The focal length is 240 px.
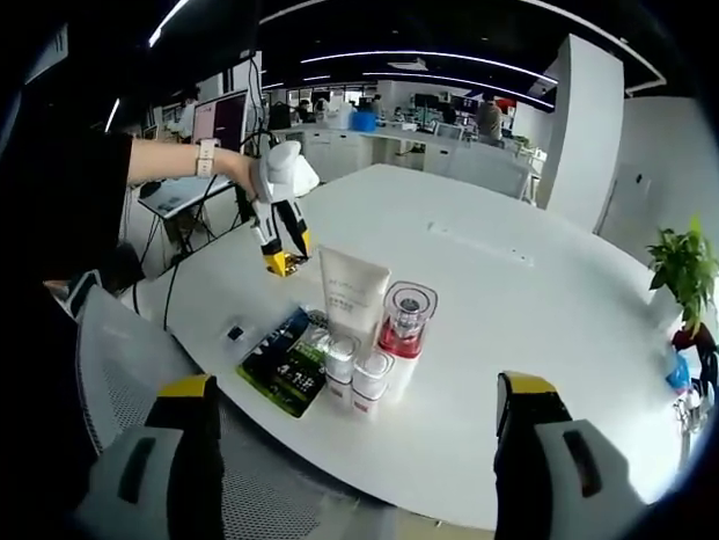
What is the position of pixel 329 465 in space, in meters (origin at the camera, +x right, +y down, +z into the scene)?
(-0.031, 0.206, 0.196)

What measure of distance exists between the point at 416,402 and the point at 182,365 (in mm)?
335

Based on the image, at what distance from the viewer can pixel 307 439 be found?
21.8cm

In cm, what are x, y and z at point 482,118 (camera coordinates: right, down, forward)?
(183.7, -225.5, 280.4)

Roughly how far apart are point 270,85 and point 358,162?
408.9 cm

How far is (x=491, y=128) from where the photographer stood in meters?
2.756

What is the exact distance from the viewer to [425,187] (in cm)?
90.5

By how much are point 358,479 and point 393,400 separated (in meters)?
0.101

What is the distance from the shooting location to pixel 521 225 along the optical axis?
2.265 ft

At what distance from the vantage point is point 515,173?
0.950m

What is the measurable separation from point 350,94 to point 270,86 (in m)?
1.909

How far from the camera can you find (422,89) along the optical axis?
13.478 ft

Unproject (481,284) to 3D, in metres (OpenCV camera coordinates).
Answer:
(0.240, 0.029, 0.442)

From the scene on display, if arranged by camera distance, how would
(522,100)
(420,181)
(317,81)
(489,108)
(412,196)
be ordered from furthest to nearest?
(317,81) → (522,100) → (489,108) → (420,181) → (412,196)

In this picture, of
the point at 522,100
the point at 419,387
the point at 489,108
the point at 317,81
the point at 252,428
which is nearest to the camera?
the point at 252,428

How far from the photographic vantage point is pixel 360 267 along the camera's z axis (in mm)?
177

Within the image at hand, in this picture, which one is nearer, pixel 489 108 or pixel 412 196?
pixel 412 196

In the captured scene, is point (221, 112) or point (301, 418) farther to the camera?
point (221, 112)

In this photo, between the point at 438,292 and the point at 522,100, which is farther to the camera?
the point at 522,100

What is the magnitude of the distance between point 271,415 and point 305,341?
117 mm

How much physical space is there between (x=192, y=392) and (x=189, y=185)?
676 mm

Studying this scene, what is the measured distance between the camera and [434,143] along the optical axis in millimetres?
2122

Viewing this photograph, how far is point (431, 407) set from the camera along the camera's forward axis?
0.254m
